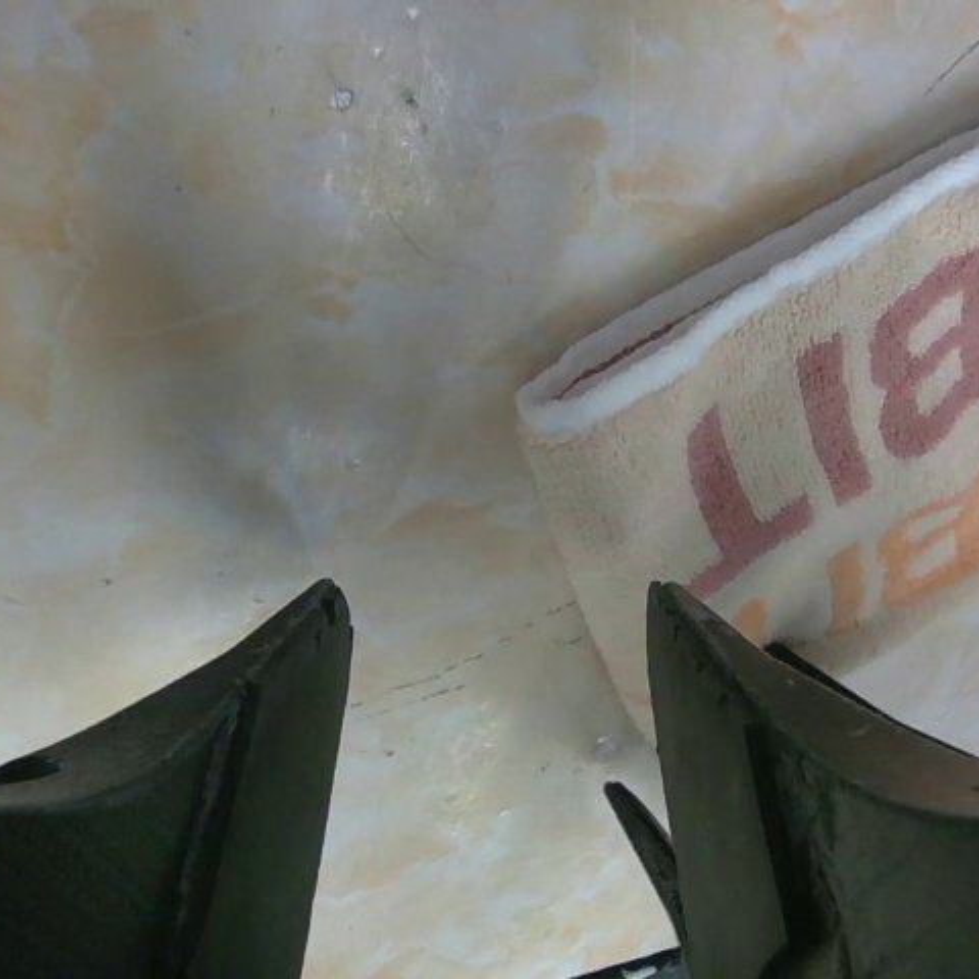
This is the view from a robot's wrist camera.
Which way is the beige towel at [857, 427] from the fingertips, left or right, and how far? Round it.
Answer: 7 centimeters right.
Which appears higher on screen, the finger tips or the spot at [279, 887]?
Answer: The finger tips.
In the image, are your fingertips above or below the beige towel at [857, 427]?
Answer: Below.
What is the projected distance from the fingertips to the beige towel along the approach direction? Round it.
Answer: 5 centimeters.
